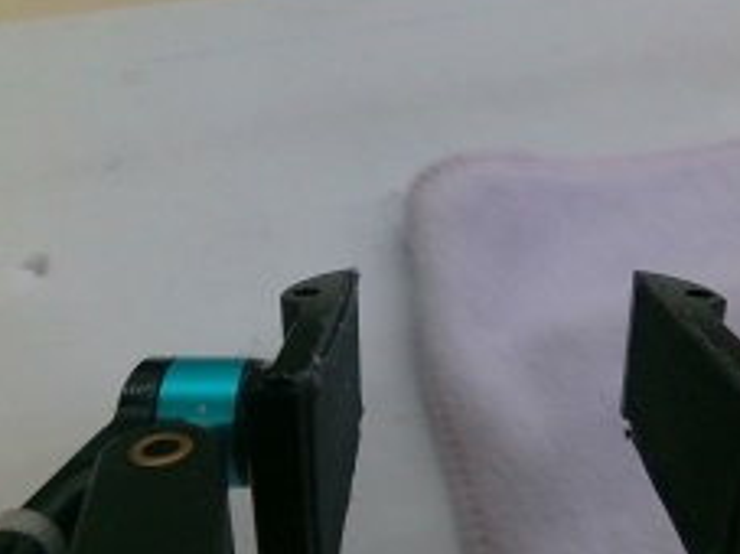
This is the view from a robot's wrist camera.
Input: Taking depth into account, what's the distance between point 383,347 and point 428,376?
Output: 0.5 in
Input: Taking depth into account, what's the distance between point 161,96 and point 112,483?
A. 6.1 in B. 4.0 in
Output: A
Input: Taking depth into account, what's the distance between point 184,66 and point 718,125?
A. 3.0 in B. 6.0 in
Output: B
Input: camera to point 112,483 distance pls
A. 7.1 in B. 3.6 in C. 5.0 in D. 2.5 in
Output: D
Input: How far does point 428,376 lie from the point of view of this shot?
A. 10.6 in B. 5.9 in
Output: B
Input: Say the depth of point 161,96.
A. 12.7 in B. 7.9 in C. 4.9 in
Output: B
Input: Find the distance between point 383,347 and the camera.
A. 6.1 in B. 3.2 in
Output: A
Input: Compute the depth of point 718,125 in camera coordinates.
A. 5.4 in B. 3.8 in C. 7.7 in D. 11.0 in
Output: C
